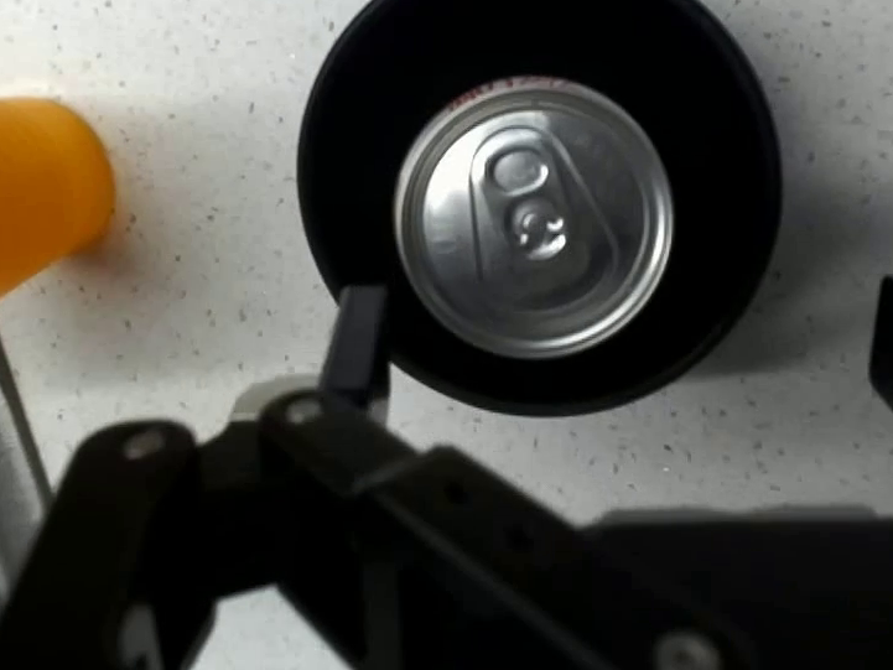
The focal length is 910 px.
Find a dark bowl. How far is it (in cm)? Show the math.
Location: (722, 187)
Edge pixels: (373, 0), (711, 351)
Size in the image = sqrt((711 - 373)**2 + (351 - 0)**2) = 487 px
Physical size ~ 12.0 cm
Distance = focal length * physical size / size in the image = 910 * 12.0 / 487 = 22.4 cm
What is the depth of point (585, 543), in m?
0.086
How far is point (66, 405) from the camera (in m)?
0.351
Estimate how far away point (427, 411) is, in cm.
31.6
